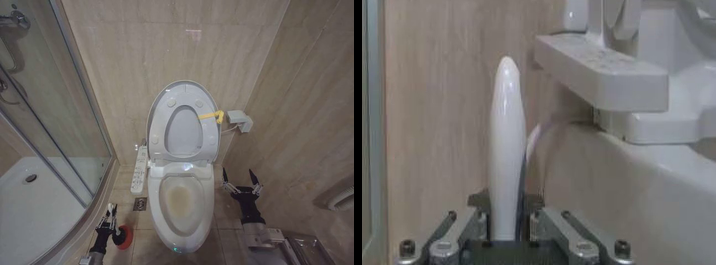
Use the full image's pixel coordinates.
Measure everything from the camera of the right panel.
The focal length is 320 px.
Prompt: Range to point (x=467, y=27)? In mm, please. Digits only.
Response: 670

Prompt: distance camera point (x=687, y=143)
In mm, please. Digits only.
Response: 414

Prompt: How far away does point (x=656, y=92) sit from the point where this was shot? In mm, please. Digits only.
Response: 272

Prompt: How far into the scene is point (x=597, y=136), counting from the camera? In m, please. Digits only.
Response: 0.448

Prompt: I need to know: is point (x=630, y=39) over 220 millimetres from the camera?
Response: yes

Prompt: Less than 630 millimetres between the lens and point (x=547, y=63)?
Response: yes

